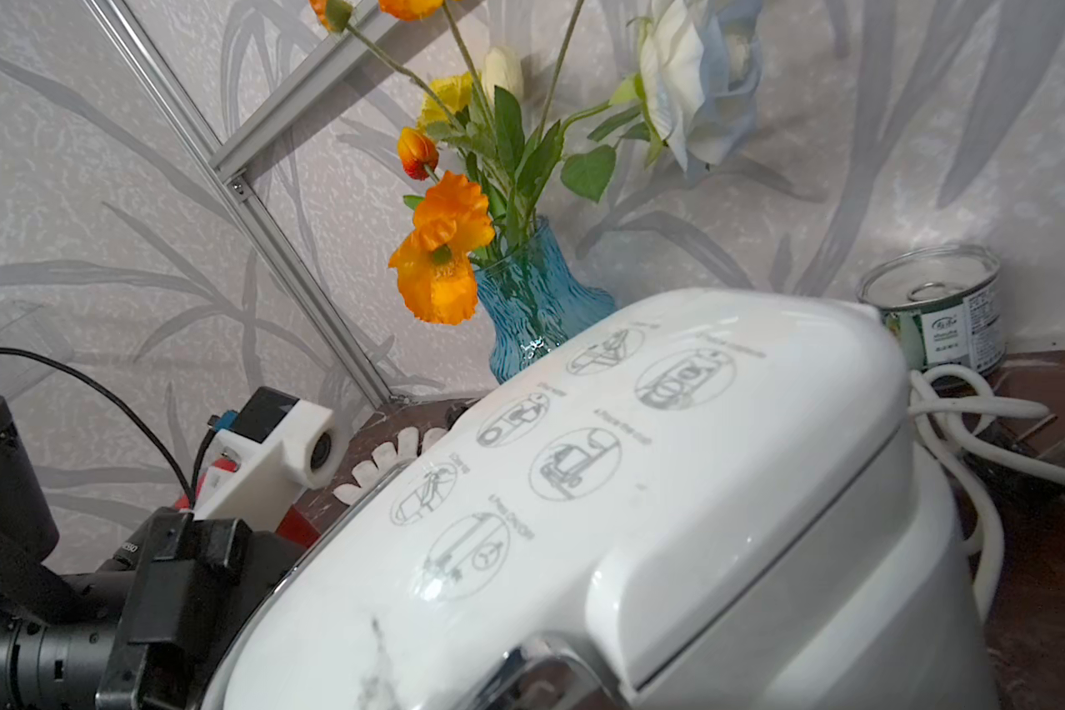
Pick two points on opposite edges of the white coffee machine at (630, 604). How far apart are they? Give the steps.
Actual span ≈ 17.7 cm
Edge pixels: (267, 604), (973, 604)
Span in pixels = 973 − 267 = 706 px
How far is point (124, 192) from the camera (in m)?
0.716
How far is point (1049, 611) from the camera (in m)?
0.266
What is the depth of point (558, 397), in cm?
15.2
